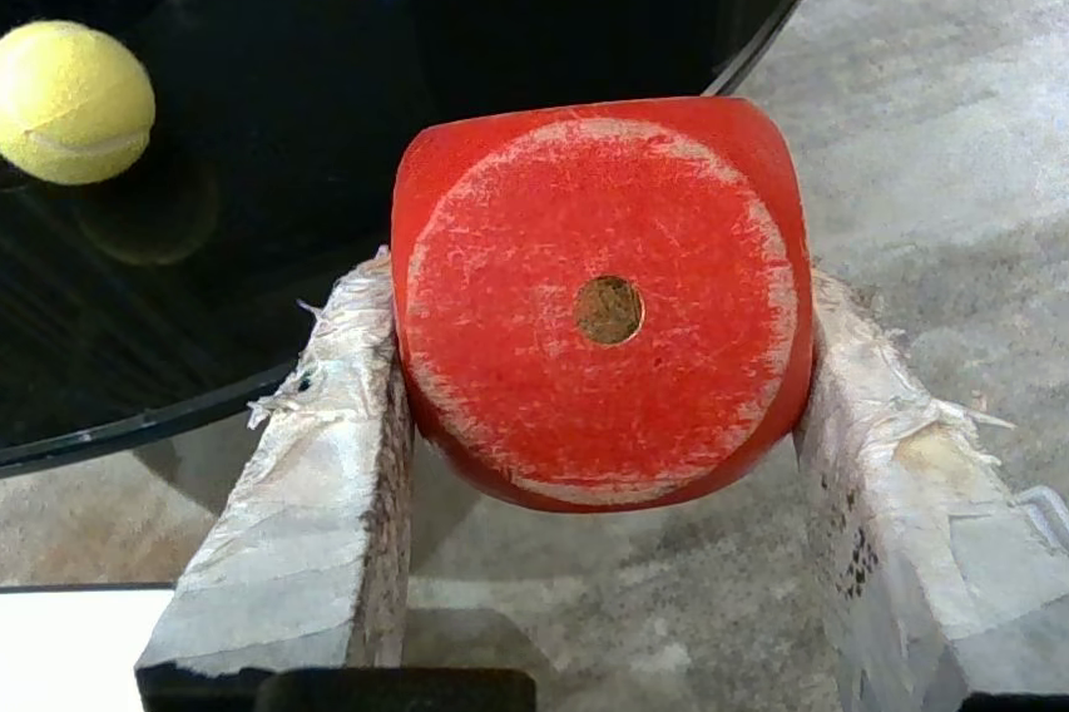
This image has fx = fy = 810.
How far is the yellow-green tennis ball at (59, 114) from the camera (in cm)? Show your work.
Real size ≈ 6.3 cm
Endpoints: (41, 179), (84, 27)
Size in the image = √((84 − 41)² + (179 − 27)²) = 158 px
Distance = focal length × real size / size in the image = 810 × 6.3 / 158 = 32.3 cm
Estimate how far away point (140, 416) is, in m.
0.302
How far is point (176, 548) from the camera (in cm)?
72.7
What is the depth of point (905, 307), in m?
0.759
